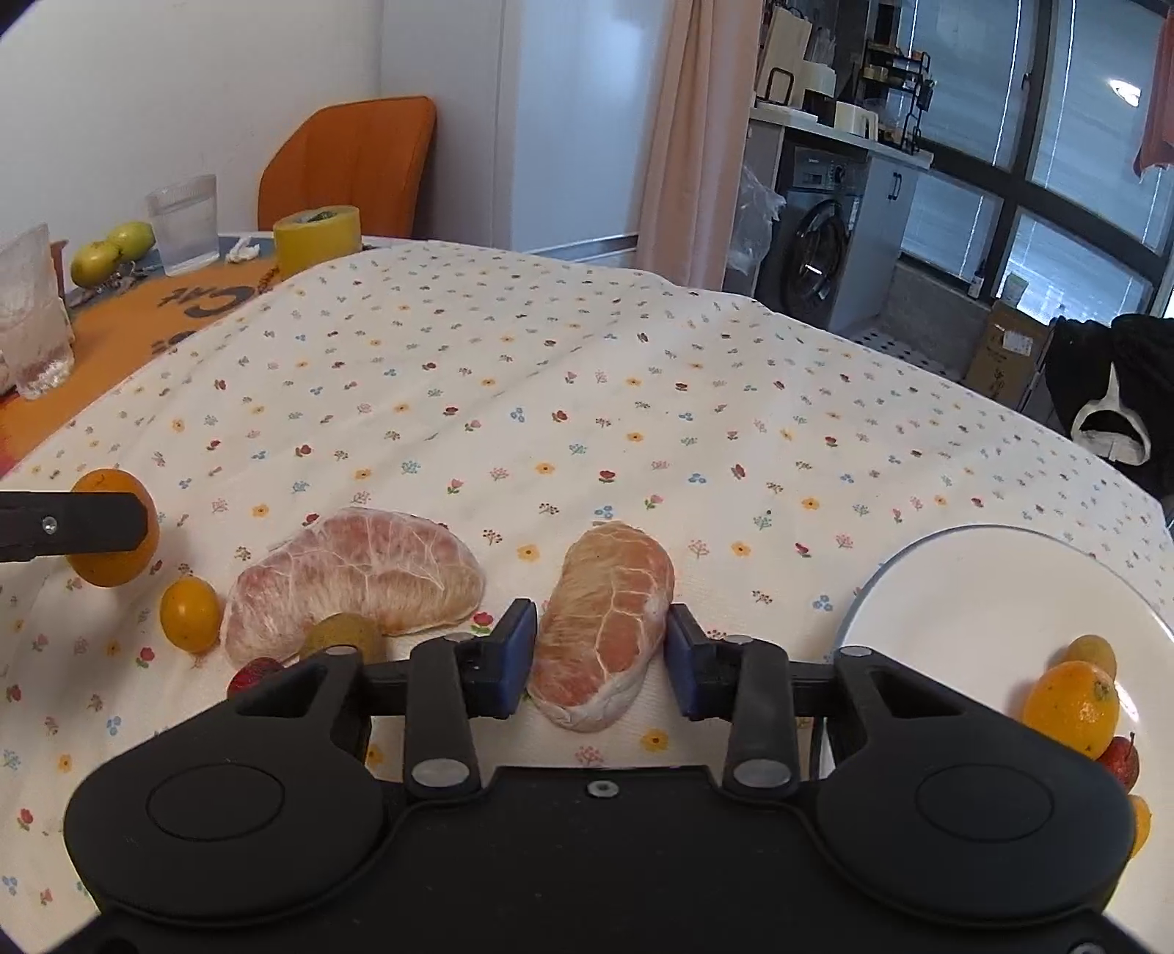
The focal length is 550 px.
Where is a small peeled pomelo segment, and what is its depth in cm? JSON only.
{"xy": [608, 630], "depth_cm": 12.6}
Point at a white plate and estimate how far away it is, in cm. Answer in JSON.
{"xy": [990, 587], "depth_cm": 15.9}
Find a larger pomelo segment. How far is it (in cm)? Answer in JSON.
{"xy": [352, 573], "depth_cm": 15.8}
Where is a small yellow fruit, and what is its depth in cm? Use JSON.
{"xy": [189, 613], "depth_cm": 13.3}
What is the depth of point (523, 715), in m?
0.14
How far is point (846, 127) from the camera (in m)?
1.38
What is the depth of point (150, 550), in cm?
13.6
